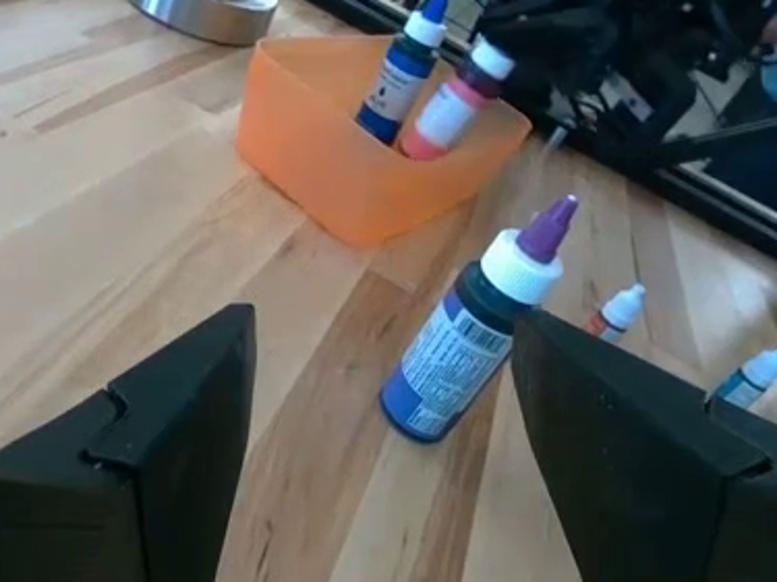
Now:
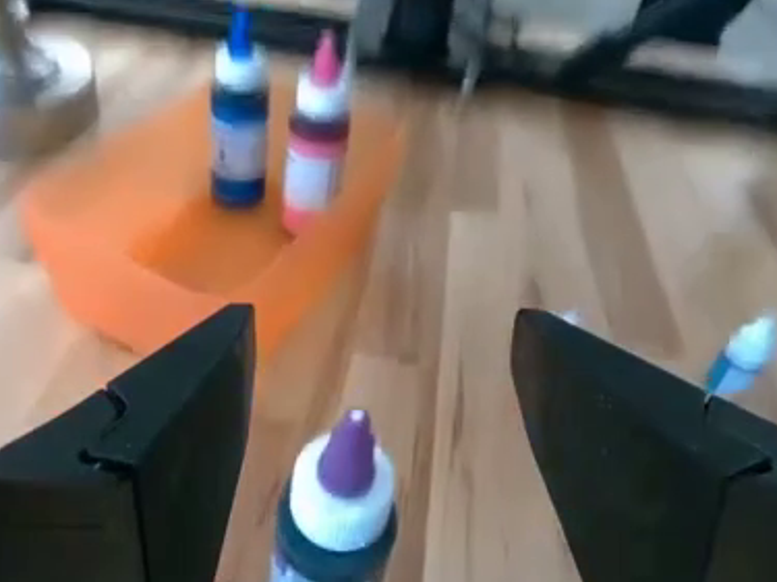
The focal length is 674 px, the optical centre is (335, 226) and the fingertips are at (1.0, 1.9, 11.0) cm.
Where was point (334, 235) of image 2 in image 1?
[453, 176]
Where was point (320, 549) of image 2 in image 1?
[501, 295]
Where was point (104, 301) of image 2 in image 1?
[280, 150]
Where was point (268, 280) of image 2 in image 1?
[416, 174]
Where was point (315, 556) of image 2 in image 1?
[496, 298]
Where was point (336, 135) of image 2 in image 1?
[489, 100]
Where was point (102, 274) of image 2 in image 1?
[297, 121]
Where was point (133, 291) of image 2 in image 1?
[322, 140]
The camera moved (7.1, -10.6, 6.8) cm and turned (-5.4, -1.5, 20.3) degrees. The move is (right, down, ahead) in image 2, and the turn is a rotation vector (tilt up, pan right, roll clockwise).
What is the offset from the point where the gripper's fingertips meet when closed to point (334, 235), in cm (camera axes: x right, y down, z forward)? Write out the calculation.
Match in image 1: (453, 176)
Lens distortion: small
Without the rotation = (453, 176) rotated by (5.4, 1.5, -20.3) degrees = (436, 71)
Parallax in y = 71 − 235 = -164 px
Pixels from centre = 71 − 226 = -155 px
Depth = (focal length × move down − pixels from centre × move ahead) ÷ parallax = (674 × (-10.6) − (-155) × 6.8) ÷ (-164) = (-7144.4 − (-1054)) ÷ (-164) = -6090.4 ÷ (-164) = 37.1 cm
Right of the camera = (x − centre x) × depth ÷ focal length = (334 − 335) × 37.1 ÷ 674 = -0.1 cm
Down from the camera = (y − centre y) × depth ÷ focal length = (235 − 226) × 37.1 ÷ 674 = 0.5 cm
From the fingertips = (right, down, depth) − fingertips = (-0.1, 0.5, 37.1) − (1.0, 1.9, 11.0) = (-1.1, -1.4, 26.1) cm
If I closed now, would that point be between the fingertips? no
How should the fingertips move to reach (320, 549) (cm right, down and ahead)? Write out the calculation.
Match in image 1: (501, 295)
Lens distortion: small
Without the rotation = (501, 295) rotated by (5.4, 1.5, -20.3) degrees = (522, 168)
Parallax in y = 168 − 549 = -381 px
Pixels from centre = 168 − 226 = -58 px
Depth = (focal length × move down − pixels from centre × move ahead) ÷ parallax = (674 × (-10.6) − (-58) × 6.8) ÷ (-381) = (-7144.4 − (-394.4)) ÷ (-381) = -6750 ÷ (-381) = 17.7 cm
Right of the camera = (x − centre x) × depth ÷ focal length = (320 − 335) × 17.7 ÷ 674 = -0.4 cm
Down from the camera = (y − centre y) × depth ÷ focal length = (549 − 226) × 17.7 ÷ 674 = 8.5 cm
From the fingertips = (right, down, depth) − fingertips = (-0.4, 8.5, 17.7) − (1.0, 1.9, 11.0) = (-1.4, 6.6, 6.7) cm
If I closed now, would that point be between the fingertips? no
